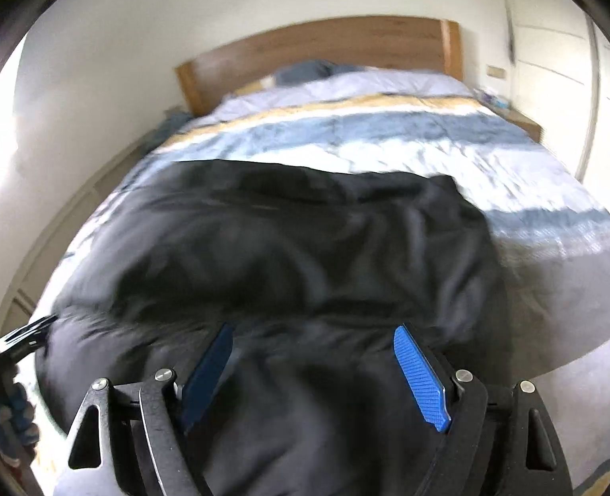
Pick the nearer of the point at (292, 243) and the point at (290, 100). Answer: The point at (292, 243).
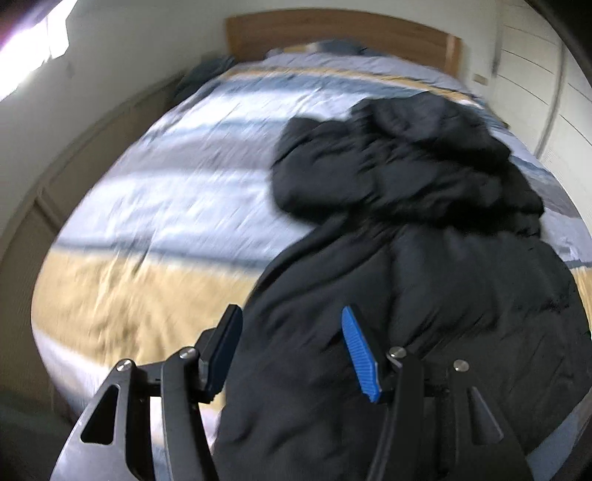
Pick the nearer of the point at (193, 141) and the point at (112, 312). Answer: The point at (112, 312).
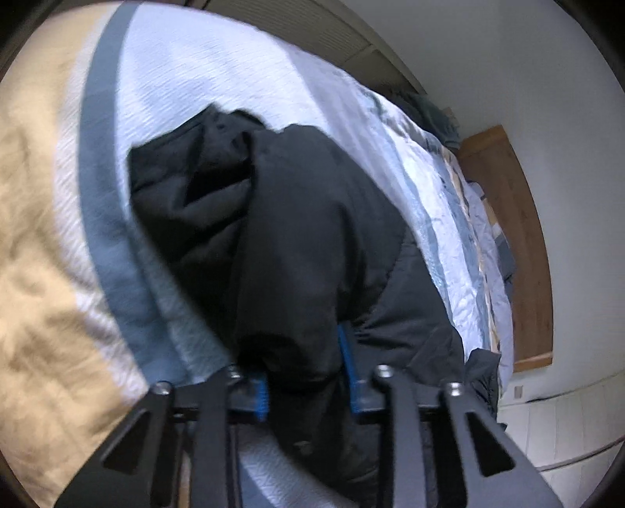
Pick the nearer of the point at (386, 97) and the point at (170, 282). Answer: The point at (170, 282).
